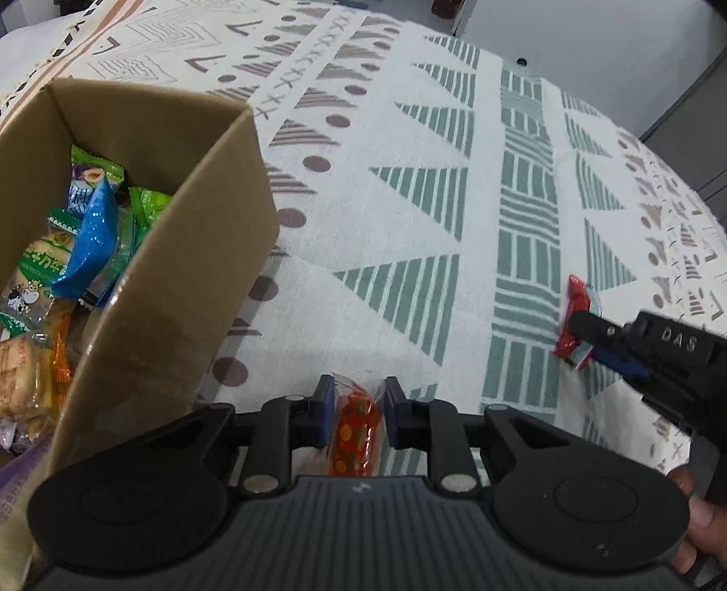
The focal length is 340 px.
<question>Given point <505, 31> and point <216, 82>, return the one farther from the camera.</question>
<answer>The farther one is point <505, 31>.</answer>
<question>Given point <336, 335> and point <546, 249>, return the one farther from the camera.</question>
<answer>The farther one is point <546, 249>.</answer>
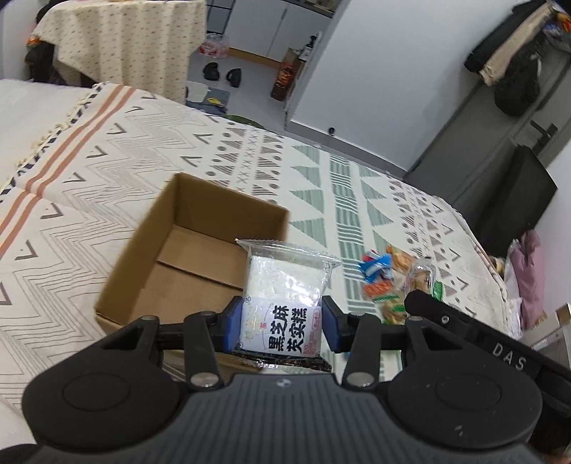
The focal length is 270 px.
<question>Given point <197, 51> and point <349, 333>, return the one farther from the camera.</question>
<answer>The farther one is point <197, 51>.</answer>
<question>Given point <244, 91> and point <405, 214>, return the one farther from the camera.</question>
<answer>The farther one is point <244, 91>.</answer>
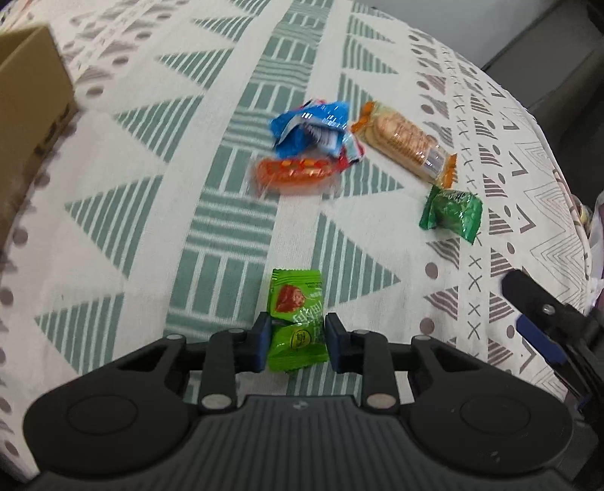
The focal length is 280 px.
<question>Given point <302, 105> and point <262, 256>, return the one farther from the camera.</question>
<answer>The farther one is point <302, 105>.</answer>
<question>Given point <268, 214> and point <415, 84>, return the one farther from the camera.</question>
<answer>The farther one is point <415, 84>.</answer>
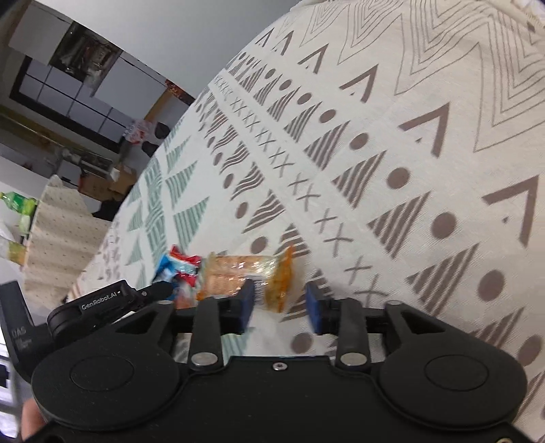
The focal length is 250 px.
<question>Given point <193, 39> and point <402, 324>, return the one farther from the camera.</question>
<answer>The farther one is point <193, 39>.</answer>
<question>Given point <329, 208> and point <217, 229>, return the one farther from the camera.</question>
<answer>The farther one is point <217, 229>.</answer>
